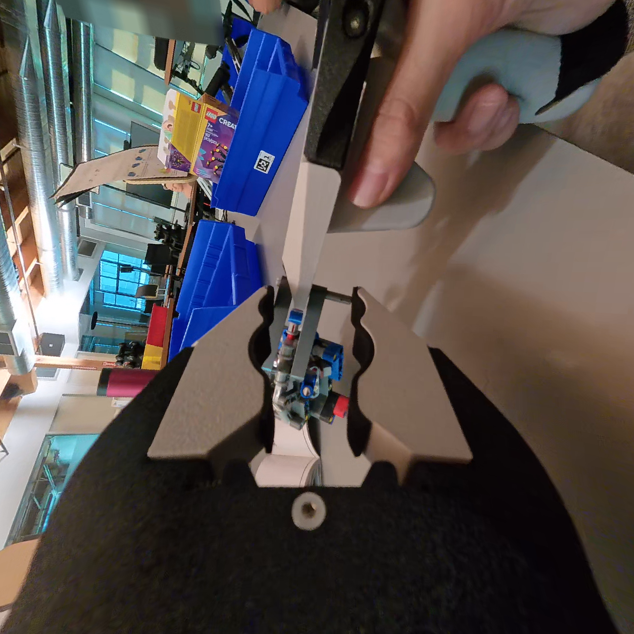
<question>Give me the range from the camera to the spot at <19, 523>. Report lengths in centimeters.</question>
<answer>451.0 cm</answer>
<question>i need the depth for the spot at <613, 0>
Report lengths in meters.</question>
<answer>0.096 m</answer>
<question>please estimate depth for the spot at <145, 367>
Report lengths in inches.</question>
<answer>72.5 in</answer>
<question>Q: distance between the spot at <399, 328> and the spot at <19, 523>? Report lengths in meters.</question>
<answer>7.504 m</answer>
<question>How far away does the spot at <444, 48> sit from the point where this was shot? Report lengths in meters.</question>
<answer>0.089 m</answer>
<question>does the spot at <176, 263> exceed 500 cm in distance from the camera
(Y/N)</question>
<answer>N</answer>
